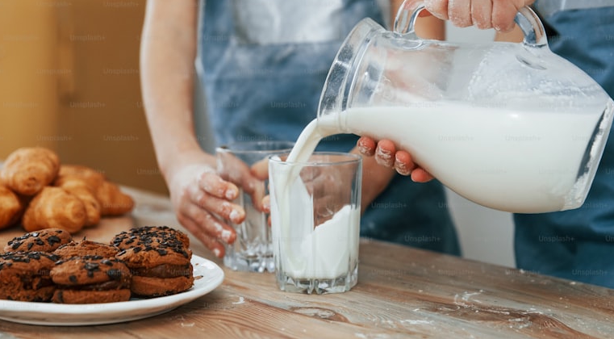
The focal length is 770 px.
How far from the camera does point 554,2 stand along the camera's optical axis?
47.6 inches

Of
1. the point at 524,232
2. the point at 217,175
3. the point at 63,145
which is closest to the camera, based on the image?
the point at 217,175

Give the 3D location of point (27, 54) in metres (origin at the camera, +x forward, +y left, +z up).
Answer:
(2.82, 1.04, 0.43)

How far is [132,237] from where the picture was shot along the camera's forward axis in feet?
2.96

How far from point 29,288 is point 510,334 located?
20.0 inches

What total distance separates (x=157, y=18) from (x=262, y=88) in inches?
9.9

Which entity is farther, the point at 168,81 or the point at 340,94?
the point at 168,81

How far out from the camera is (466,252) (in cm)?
245

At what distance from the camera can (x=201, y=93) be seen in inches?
130

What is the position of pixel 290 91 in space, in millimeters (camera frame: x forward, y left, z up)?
(1514, 34, 154)

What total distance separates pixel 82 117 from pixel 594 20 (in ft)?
7.16

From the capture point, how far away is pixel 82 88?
9.54ft

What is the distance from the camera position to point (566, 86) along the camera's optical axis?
0.84 m

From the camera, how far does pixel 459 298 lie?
0.94 m

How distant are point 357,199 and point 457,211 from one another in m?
1.56

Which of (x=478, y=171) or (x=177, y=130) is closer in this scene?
(x=478, y=171)

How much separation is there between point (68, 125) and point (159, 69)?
1540mm

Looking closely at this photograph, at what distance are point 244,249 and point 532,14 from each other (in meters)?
0.50

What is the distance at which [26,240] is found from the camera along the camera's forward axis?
891 millimetres

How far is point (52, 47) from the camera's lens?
2837 mm

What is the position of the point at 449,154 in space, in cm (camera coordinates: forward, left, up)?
(89, -16, 2)

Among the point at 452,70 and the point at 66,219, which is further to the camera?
the point at 66,219

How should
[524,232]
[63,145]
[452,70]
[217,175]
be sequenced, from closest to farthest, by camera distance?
[452,70] < [217,175] < [524,232] < [63,145]
